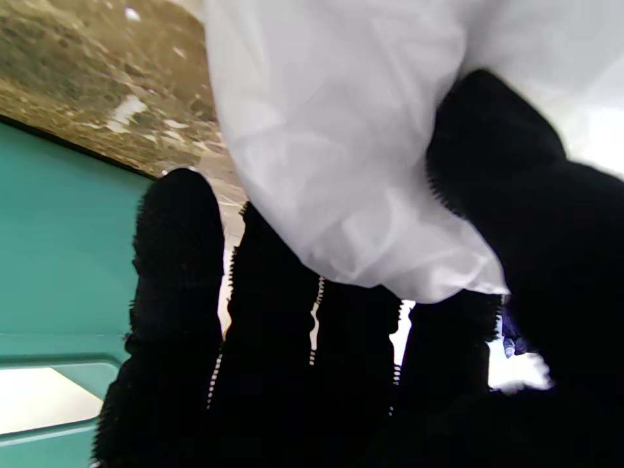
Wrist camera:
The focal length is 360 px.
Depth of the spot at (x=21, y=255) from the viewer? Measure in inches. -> approximately 5.9 in
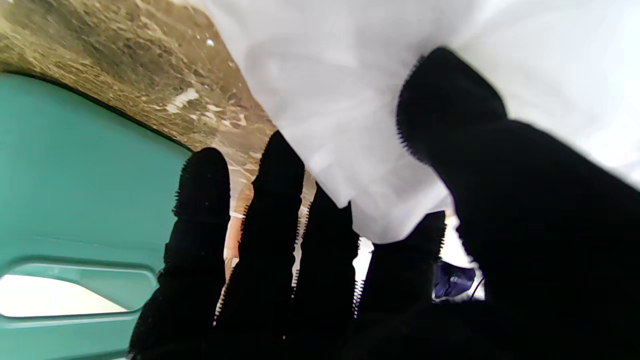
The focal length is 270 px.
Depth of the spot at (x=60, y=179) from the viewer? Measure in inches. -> approximately 5.8 in
